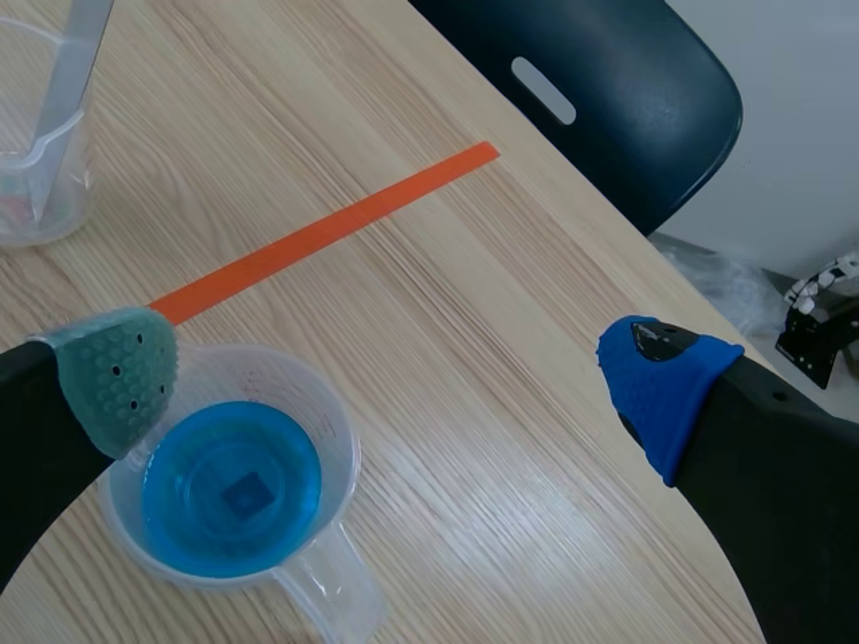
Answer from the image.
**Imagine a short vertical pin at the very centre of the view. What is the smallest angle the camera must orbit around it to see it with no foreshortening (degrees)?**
57 deg

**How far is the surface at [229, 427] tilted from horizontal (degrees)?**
46 deg

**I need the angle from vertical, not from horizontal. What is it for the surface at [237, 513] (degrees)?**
82 deg

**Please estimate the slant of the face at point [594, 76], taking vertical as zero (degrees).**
16 deg

